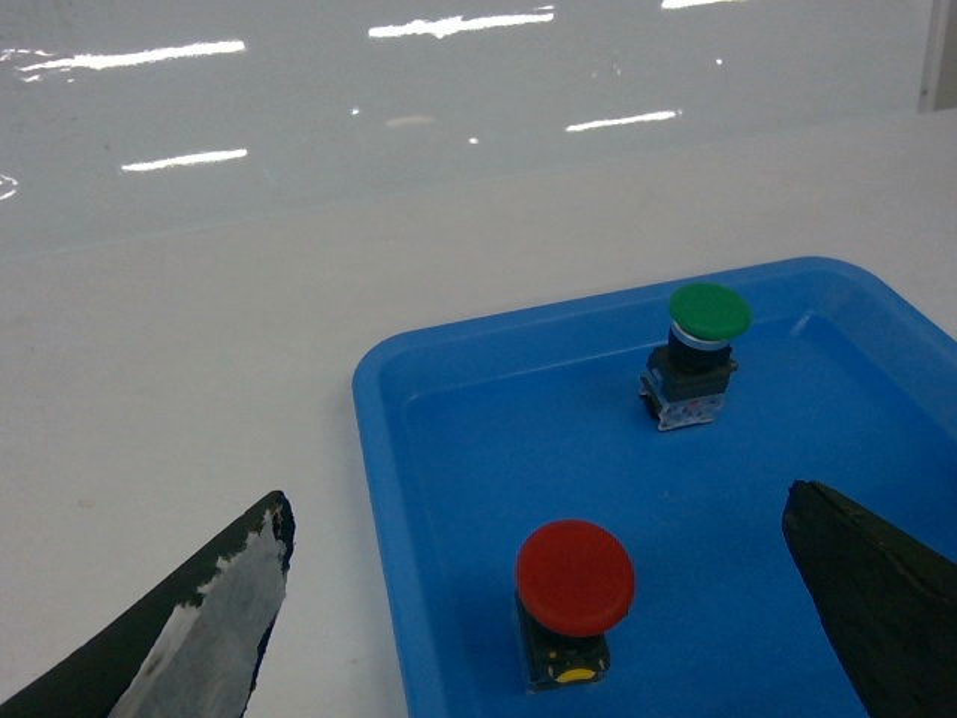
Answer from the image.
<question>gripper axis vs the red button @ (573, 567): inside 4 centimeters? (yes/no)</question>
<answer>no</answer>
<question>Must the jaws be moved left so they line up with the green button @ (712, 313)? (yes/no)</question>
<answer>no</answer>
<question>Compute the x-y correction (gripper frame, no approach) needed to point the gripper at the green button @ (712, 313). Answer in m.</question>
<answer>The gripper should go 0.093 meters right and 0.047 meters down.</answer>
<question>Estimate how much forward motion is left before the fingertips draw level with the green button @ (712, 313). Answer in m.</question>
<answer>0.180 meters in the pointing direction.</answer>
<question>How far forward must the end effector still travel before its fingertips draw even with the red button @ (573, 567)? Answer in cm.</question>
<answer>Roughly 6.0 centimeters ahead of the tips.</answer>
